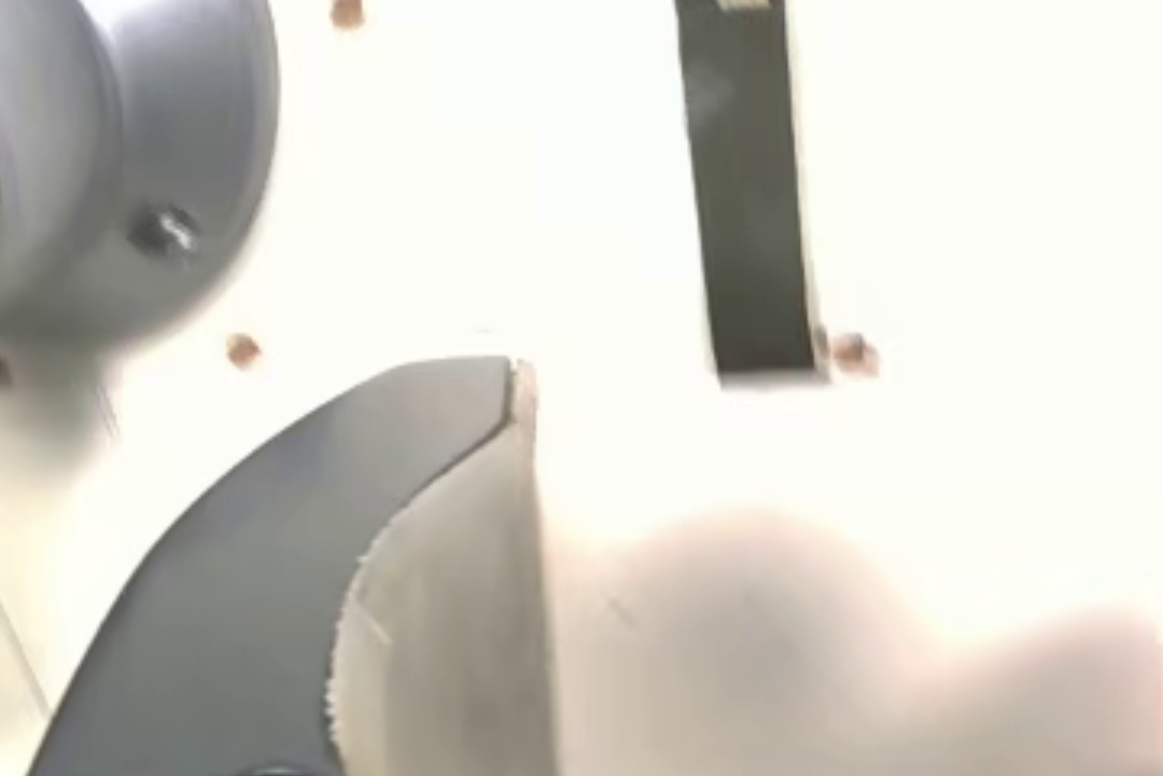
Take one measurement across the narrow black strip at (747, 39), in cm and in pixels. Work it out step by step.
True size ≈ 1.7 cm
Edges: (681, 46), (788, 36)
Size in pixels = √((788 - 681)² + (46 - 36)²) = 107 px
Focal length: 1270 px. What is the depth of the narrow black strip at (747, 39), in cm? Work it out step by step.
Distance from the camera = focal length × true size / size in pixels = 1270 × 1.7 / 107 = 20.2 cm
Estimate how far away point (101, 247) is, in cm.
22.2
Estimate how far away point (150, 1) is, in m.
0.199
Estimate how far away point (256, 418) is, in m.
0.258
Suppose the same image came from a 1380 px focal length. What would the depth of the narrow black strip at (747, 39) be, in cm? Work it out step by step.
Distance from the camera = focal length × true size / size in pixels = 1380 × 1.7 / 107 = 21.9 cm
